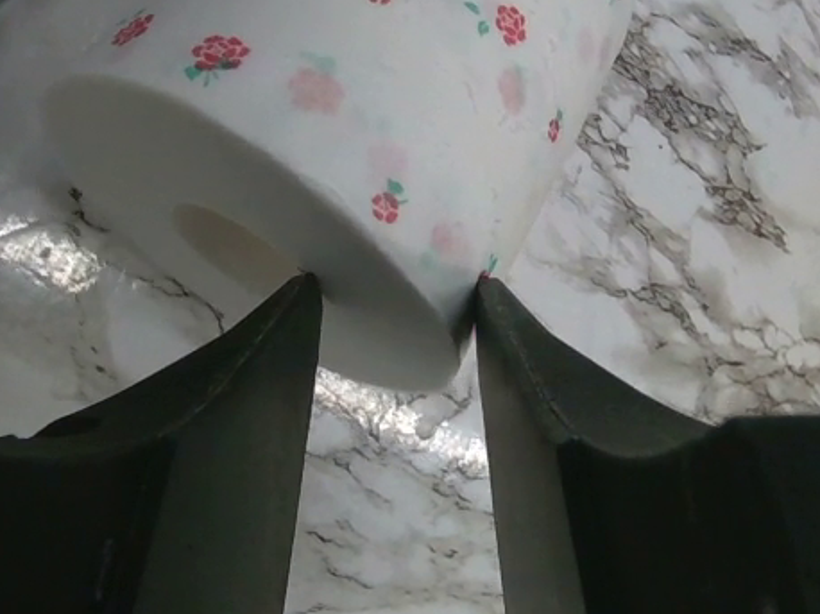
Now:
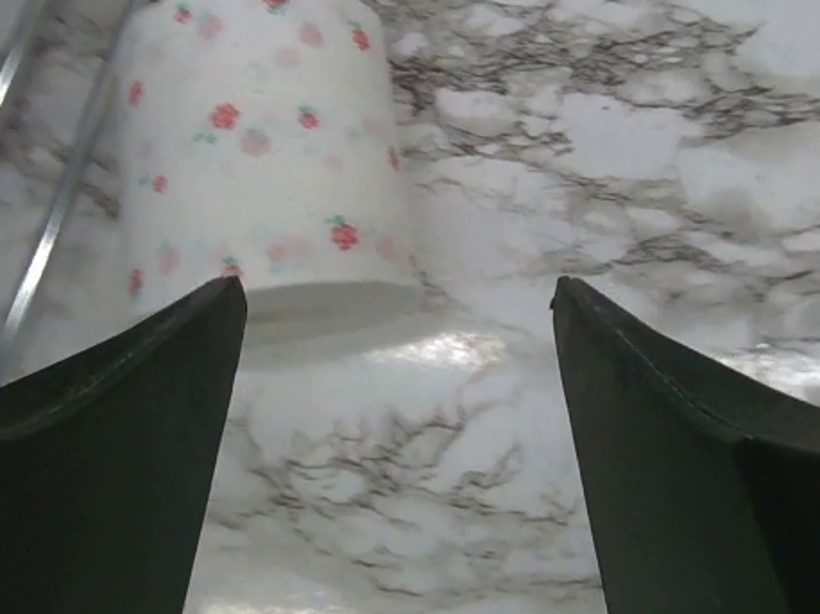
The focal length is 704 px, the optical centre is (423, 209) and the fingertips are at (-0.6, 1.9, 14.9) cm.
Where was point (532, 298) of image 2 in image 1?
[565, 295]
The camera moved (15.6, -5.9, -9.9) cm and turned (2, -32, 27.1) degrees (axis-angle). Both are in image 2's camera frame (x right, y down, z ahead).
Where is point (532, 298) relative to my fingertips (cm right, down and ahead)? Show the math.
In image 1: (565, 295)
Lens distortion: small
Corrected for the turn = (565, 295) rotated by (-2, 32, -27.1) degrees = (1117, 137)
Parallax in x = 1117 - 532 = 585 px
Pixels from centre = 1117 - 423 = 694 px
Depth = (focal length · move right - pixels from centre · move ahead) / parallax = (704 · 15.6 - 694 · (-9.9)) / 585 = (10982.4 - (-6870.6)) / 585 = 17853 / 585 = 30.5 cm
Right of the camera = (x - centre x) · depth / focal length = (532 - 423) · 30.5 / 704 = 4.7 cm
Down from the camera = (y - centre y) · depth / focal length = (298 - 209) · 30.5 / 704 = 3.9 cm
From the fingertips = (right, down, depth) - fingertips = (4.7, 3.9, 30.5) - (-0.6, 1.9, 14.9) = (5.3, 2.0, 15.6) cm
Between the fingers? no
